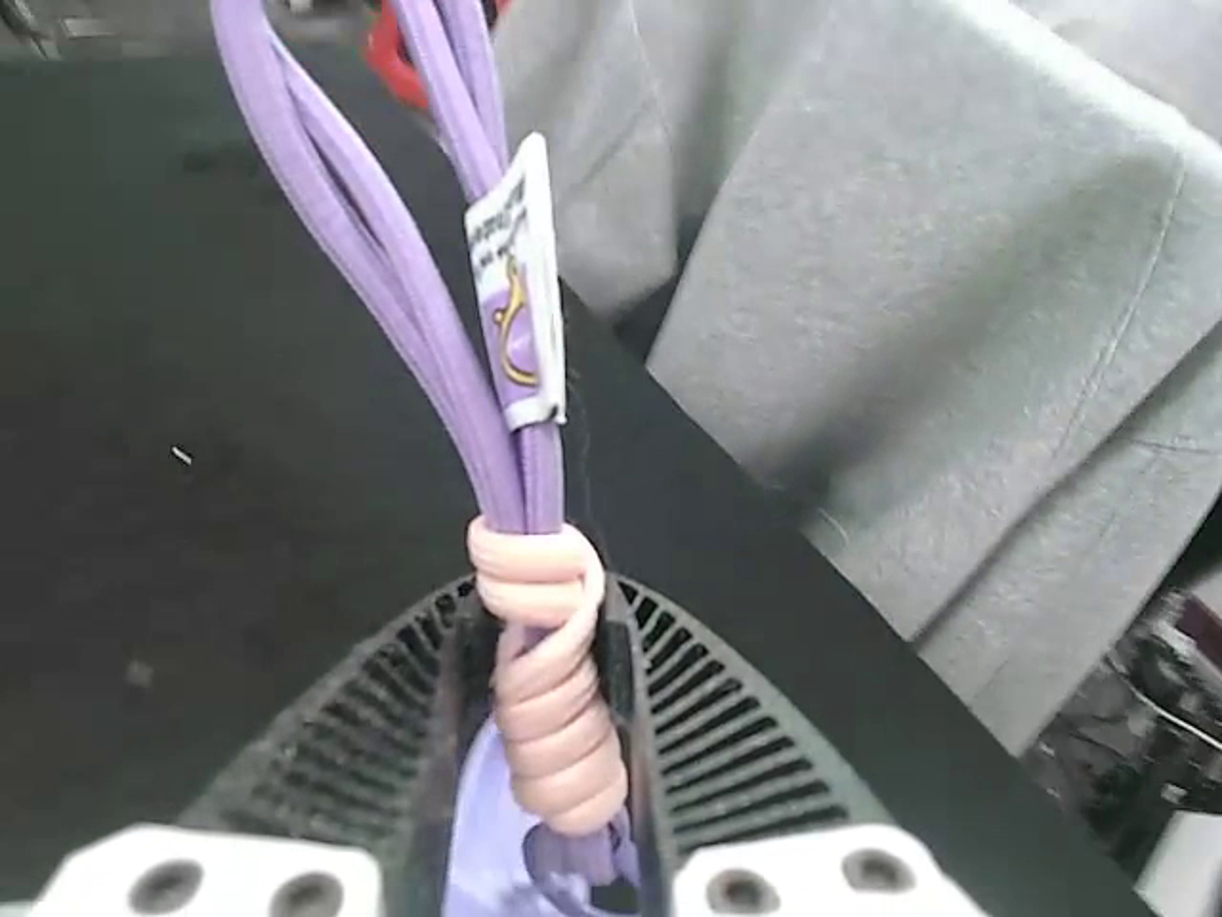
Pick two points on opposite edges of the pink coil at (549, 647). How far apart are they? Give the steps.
True size ≈ 4.3 cm
Opposite edges: (532, 536), (580, 834)
Size in pixels = sqrt((580 - 532)^2 + (834 - 536)^2) = 302 px
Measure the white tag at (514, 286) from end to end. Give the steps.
True size ≈ 3.1 cm
Opposite edges: (504, 175), (528, 422)
Size in pixels = sqrt((528 - 504)^2 + (422 - 175)^2) = 248 px
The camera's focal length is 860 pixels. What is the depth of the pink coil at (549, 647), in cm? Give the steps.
Depth = focal length * true size / size in pixels = 860 * 4.3 / 302 = 12.2 cm
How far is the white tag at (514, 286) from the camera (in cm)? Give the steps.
Depth = focal length * true size / size in pixels = 860 * 3.1 / 248 = 10.8 cm
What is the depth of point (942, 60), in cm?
44.8
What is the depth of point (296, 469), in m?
0.400
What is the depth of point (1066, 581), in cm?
51.1
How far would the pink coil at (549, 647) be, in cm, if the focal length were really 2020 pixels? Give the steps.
Depth = focal length * true size / size in pixels = 2020 * 4.3 / 302 = 28.8 cm
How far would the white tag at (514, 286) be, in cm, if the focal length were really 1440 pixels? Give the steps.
Depth = focal length * true size / size in pixels = 1440 * 3.1 / 248 = 18.0 cm
